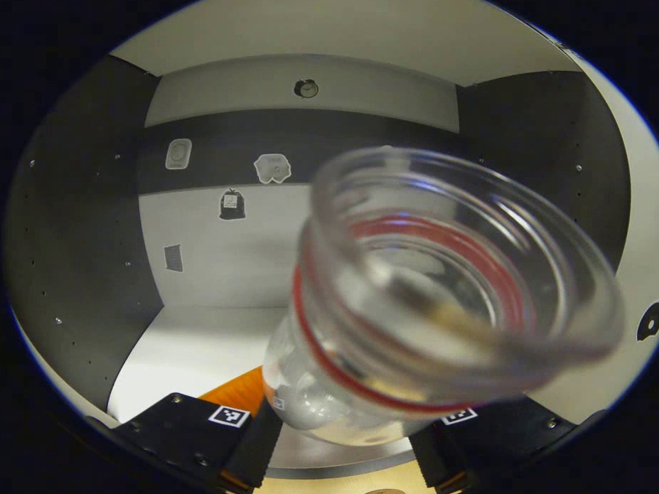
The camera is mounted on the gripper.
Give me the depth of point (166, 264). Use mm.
About 277 millimetres from the camera.
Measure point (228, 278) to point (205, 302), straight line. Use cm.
Around 7 centimetres, point to point.
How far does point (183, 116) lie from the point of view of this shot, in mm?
The depth is 212 millimetres.
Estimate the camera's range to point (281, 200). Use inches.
Roughly 11 inches.
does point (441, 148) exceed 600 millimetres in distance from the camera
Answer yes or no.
No
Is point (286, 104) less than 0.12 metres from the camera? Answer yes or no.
No
